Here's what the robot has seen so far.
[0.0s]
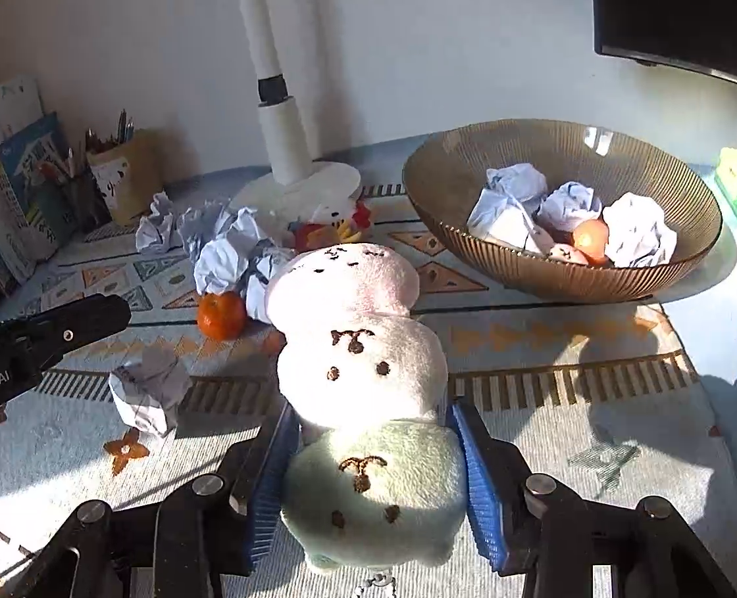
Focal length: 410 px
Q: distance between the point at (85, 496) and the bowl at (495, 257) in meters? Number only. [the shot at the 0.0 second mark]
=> 0.311
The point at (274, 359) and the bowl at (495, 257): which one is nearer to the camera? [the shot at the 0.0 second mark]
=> bowl at (495, 257)
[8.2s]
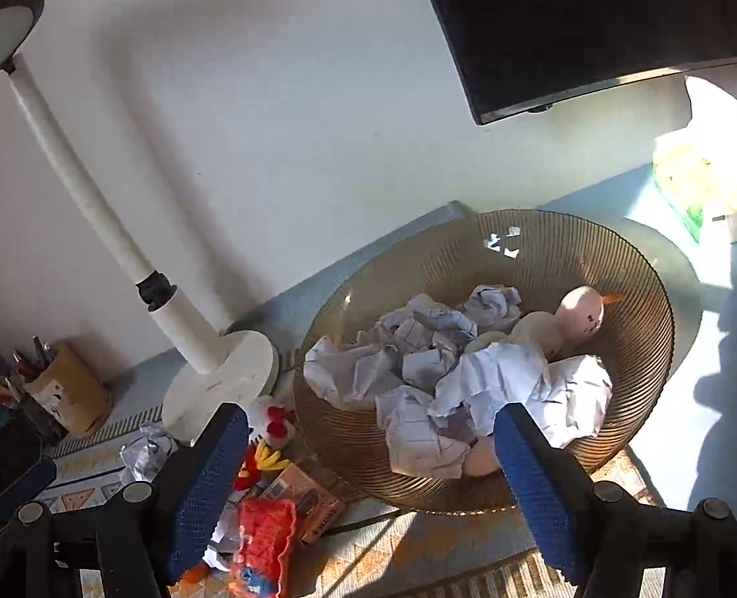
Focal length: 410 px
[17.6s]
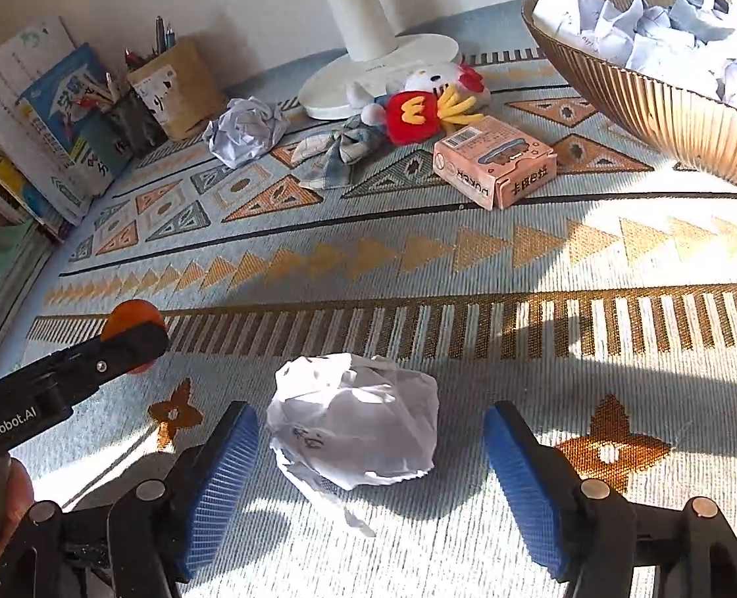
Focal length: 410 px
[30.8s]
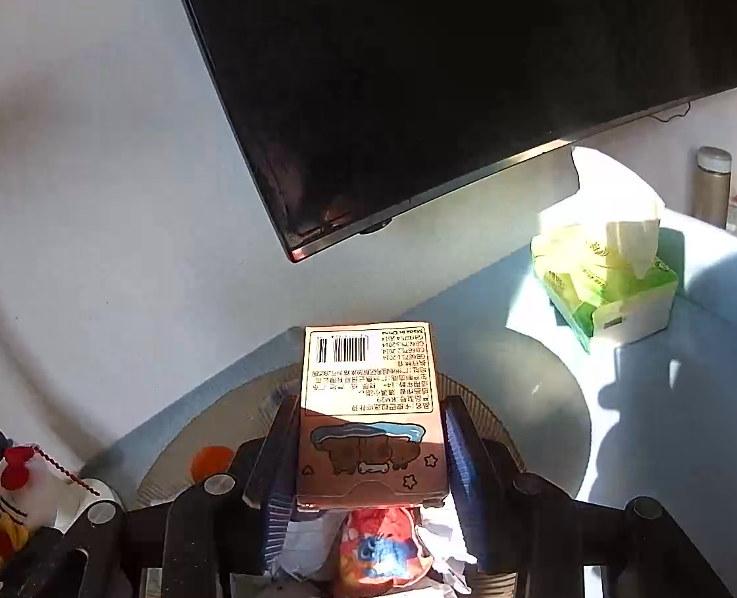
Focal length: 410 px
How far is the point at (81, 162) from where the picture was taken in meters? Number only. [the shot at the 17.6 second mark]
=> 0.453
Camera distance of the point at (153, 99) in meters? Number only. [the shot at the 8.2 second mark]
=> 0.342
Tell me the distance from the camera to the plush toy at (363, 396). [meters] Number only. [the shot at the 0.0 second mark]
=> 0.103
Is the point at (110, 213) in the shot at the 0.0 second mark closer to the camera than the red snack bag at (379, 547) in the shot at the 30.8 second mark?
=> No
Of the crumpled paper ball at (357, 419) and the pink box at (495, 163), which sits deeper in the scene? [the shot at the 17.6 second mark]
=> pink box
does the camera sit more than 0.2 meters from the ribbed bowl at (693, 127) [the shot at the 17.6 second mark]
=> No
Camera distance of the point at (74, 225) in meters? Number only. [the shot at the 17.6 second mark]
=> 0.472
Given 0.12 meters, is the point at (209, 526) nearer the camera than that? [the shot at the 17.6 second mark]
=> Yes
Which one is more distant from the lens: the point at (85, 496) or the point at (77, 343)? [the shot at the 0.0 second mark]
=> point at (85, 496)
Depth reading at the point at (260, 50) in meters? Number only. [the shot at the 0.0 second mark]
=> 0.374
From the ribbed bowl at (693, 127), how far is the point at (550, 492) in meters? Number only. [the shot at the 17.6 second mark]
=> 0.144
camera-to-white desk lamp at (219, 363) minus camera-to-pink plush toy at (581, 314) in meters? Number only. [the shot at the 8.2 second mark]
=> 0.191
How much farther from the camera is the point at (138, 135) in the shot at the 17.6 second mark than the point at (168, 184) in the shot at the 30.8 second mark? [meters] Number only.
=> 0.188
